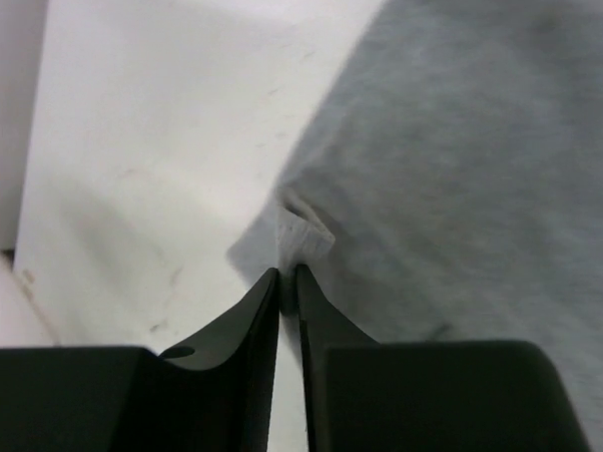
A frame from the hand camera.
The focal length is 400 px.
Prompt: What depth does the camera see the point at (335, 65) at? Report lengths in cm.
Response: around 19 cm

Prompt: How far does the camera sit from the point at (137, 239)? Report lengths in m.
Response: around 0.30 m

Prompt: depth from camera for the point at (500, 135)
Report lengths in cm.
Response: around 14 cm

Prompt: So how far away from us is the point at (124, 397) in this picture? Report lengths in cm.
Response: around 3 cm

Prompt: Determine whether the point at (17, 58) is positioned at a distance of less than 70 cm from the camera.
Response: yep

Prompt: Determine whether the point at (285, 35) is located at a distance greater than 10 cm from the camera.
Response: yep

